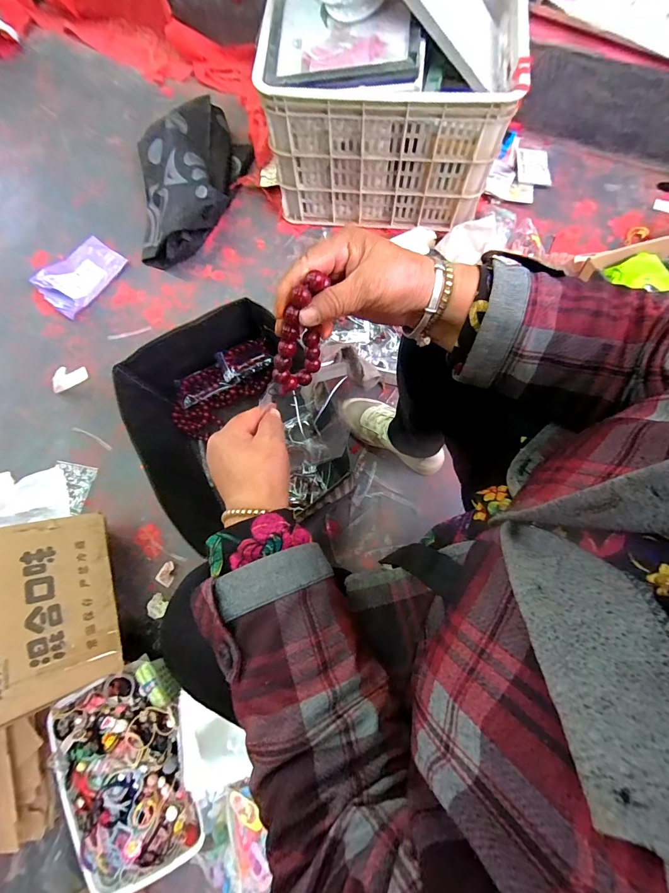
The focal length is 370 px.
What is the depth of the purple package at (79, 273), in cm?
93.6
